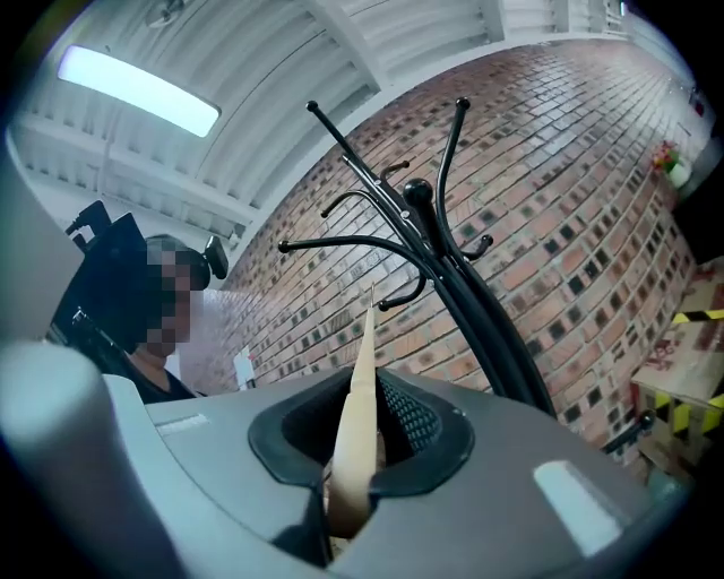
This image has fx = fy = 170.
The range from the camera to the spot at pixel <442, 195> is 7.9 inches.
The spot at pixel <267, 182> is at a depth of 48.5 inches.
Behind the spot at pixel <448, 365>, at a greater camera distance, sits the spot at pixel <223, 191>, by 27.2 inches.
From the lens, the spot at pixel <235, 218> is about 47.3 inches away.
The Euclidean distance from the spot at pixel <448, 365> to the spot at pixel <223, 191> measures 73.9 inches.
The spot at pixel <346, 334> is at a depth of 22.7 inches.
The depth at the spot at pixel <480, 225> is 16.4 inches.
The distance from the spot at pixel <346, 334> to the spot at pixel <480, 225> is 21.3 inches.
